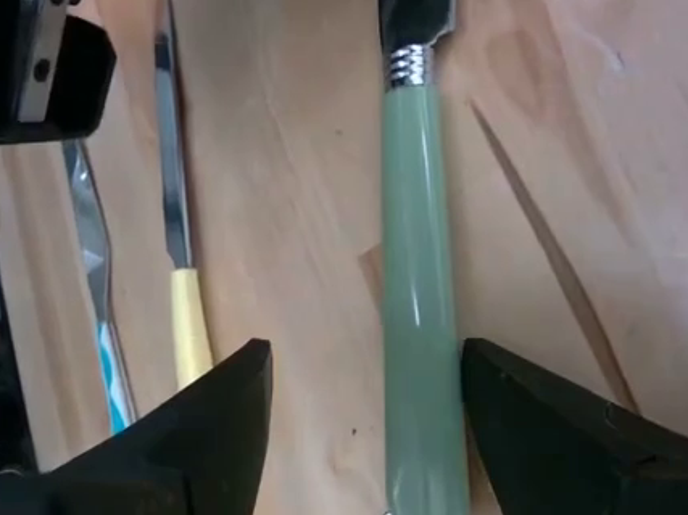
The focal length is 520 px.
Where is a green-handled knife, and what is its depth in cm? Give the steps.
Pixel: (419, 296)
Edge pixels: (384, 268), (452, 267)
Apparent size = sqrt((452 - 384)^2 + (268 - 267)^2) = 68 px
Physical size ≈ 1.4 cm
Depth = focal length * physical size / apparent size = 520 * 1.4 / 68 = 10.7 cm
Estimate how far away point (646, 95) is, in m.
0.09
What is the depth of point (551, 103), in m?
0.10
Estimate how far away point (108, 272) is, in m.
0.24
